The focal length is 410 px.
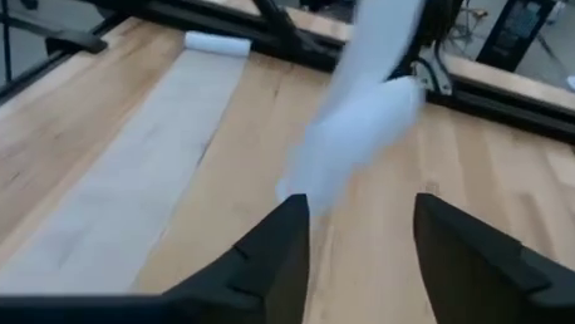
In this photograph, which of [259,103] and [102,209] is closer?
[102,209]

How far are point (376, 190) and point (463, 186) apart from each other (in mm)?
106

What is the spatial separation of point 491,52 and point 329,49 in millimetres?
2049

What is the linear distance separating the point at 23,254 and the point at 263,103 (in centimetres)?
26.2

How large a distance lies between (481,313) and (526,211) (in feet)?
1.320

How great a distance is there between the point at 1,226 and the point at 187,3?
391 millimetres

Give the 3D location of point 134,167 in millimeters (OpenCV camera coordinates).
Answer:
(-128, 4, 357)

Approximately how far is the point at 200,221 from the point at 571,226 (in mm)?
373

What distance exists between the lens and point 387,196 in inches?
15.21

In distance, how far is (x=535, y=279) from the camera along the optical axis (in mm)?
60

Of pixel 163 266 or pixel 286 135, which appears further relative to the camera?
pixel 286 135

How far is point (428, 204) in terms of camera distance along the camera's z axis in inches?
3.74

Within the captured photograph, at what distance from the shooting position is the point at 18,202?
1.025 feet

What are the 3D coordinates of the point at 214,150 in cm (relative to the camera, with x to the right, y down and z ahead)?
(-6.8, -1.2, 39.0)

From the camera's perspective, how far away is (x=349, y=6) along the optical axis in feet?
8.220

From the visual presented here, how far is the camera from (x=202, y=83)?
467 mm

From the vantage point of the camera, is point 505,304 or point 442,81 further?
point 442,81

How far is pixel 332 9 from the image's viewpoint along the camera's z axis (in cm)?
239.1

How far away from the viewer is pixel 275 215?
0.298ft

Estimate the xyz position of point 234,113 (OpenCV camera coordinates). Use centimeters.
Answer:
(-5.5, -5.2, 43.6)

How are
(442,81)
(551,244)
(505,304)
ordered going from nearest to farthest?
(505,304), (551,244), (442,81)

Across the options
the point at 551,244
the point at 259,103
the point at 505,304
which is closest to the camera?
the point at 505,304

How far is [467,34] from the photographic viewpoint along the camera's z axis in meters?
2.609
